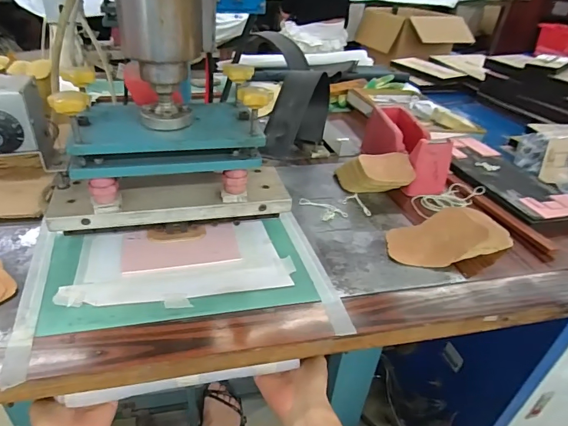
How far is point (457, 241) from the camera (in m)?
0.557
